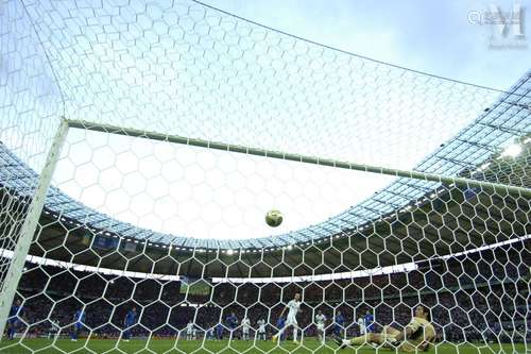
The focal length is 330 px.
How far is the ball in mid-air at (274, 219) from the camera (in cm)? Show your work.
Edges: (264, 218), (283, 218)
Real size ≈ 23.5 cm
Size in the image = 283 - 264 = 19 px
Distance = focal length × real size / size in the image = 330 × 23.5 / 19 = 408.2 cm
